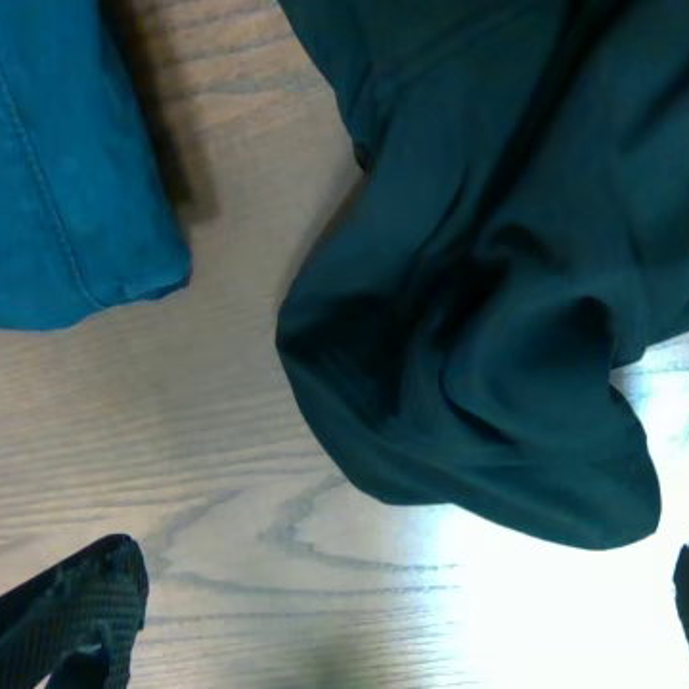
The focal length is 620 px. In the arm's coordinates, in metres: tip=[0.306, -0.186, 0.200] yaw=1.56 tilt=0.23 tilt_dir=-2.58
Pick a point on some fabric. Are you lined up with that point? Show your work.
Fabric: pixel (644, 154)
Where the gripper would land: (458, 337)
Error right in the picture ≈ 0.069 m
Error up in the picture ≈ 0.067 m
Picture right, in the arm's axes = (cos(yaw), sin(yaw)) = (cos(1.56), sin(1.56)) = (0.011, 1.000)
Picture up, in the arm's axes = (-sin(yaw), cos(yaw)) = (-1.000, 0.011)
Move = error right × picture right + error up × picture up = 0.069 × (0.011, 1.000) + 0.067 × (-1.000, 0.011) = (-0.066, 0.070) m
Goal = tip + move = (0.306, -0.186) + (-0.066, 0.070) = (0.240, -0.116) m
Length of the move = √((-0.066)² + 0.070²) = 0.096 m
Lined up (within 0.02 m)? 0.096 ≥ 0.02, so no
